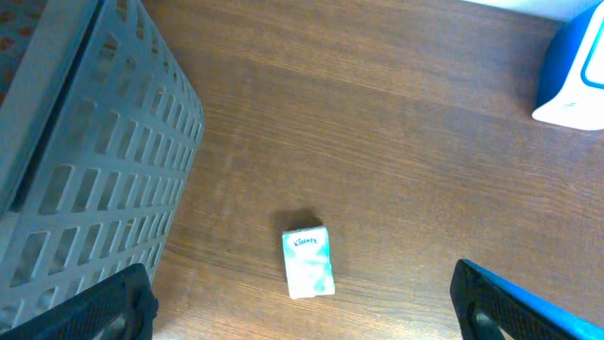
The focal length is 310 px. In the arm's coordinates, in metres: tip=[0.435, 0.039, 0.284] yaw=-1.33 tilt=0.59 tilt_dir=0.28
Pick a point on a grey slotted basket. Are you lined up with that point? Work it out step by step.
Grey slotted basket: at (85, 161)
Where the gripper would land: (306, 229)
Offset right in the image ≈ -0.128 m
Offset up in the image ≈ 0.048 m
Image right, in the arm's axes = (cos(yaw), sin(yaw)) = (cos(-1.33), sin(-1.33)) = (0.238, -0.971)
Image up, in the arm's axes = (-sin(yaw), cos(yaw)) = (0.971, 0.238)
Move = offset right × image right + offset up × image up = -0.128 × (0.238, -0.971) + 0.048 × (0.971, 0.238) = (0.016, 0.136) m
Target = tip + move = (0.435, 0.039) + (0.016, 0.136) = (0.451, 0.175) m
Distance to move = √(0.016² + 0.136²) = 0.137 m
Lined up (within 0.02 m)? 0.137 ≥ 0.02, so no
